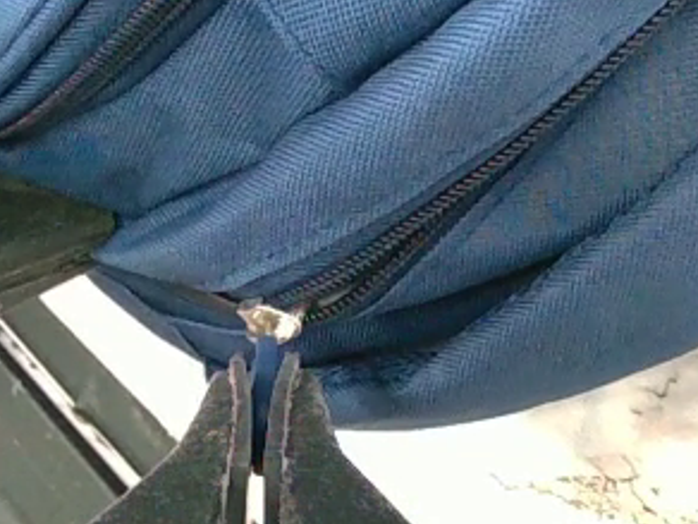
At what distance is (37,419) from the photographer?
14.62 inches

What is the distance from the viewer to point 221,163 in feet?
0.55

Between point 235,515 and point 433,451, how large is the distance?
177 millimetres

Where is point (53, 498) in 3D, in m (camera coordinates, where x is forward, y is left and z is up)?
(0.360, 0.115, -0.092)

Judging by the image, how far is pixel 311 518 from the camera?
88 millimetres

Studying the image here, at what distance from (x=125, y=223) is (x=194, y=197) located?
0.03 m

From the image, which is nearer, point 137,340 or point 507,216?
point 507,216

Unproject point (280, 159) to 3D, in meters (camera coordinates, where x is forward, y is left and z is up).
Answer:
(0.157, 0.012, 0.017)

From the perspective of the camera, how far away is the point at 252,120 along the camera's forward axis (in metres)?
0.16

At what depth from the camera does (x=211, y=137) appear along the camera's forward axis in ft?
0.54

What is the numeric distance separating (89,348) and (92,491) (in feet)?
0.18

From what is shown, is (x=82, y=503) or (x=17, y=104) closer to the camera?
(x=17, y=104)

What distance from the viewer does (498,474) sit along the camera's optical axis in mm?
251

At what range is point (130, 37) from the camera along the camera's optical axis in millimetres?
148

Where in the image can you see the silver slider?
[273, 321]

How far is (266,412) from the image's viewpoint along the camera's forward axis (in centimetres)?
12.7

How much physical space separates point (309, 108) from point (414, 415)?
68 mm
